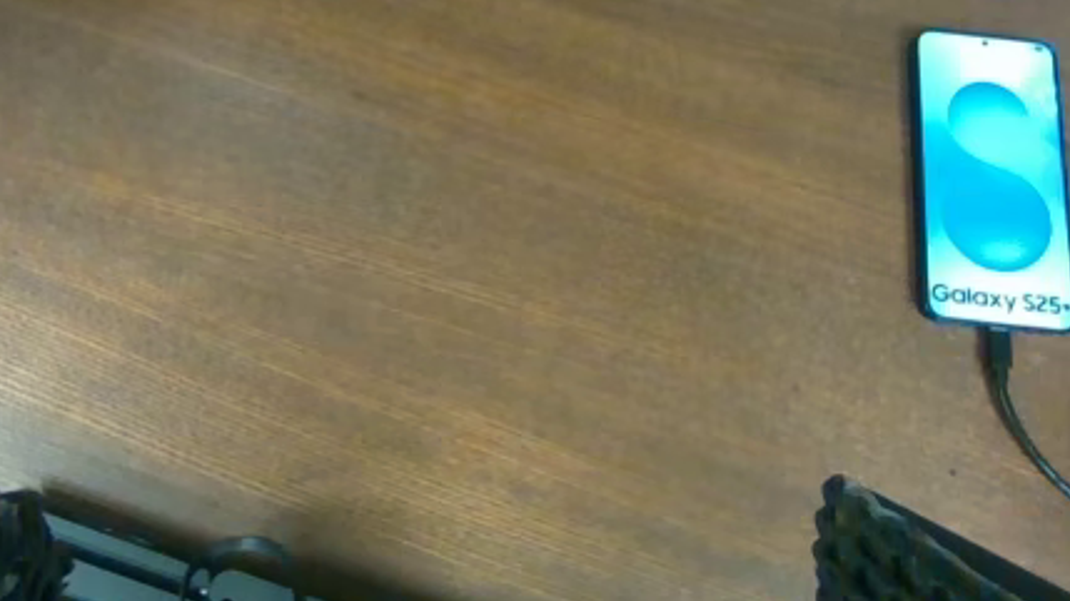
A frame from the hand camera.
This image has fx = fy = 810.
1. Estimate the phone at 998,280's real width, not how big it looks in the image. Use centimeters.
Side to side, the width of the phone at 998,280 is about 7.7 cm.
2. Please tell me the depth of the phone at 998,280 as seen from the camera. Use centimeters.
Seen from the camera, the phone at 998,280 lies at a depth of 39.7 cm.
